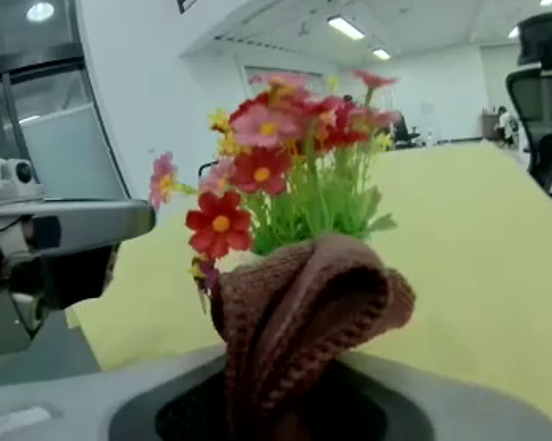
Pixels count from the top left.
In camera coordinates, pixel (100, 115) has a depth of 225.8 centimetres.
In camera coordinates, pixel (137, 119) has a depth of 241.1 centimetres.
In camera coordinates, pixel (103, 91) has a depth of 207.9 centimetres.
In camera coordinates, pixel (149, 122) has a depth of 253.2 centimetres.
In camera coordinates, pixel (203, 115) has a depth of 311.1 centimetres.
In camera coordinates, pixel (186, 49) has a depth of 263.5 centimetres.
